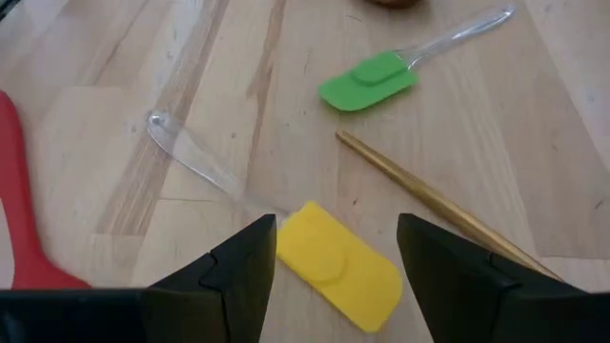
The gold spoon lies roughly 67 mm from the fingertips.
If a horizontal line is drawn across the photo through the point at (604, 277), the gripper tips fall above it.
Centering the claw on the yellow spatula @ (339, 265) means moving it 4 mm right and 29 mm down.
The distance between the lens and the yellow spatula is 135 mm.
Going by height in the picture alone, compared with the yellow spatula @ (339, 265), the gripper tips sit higher.
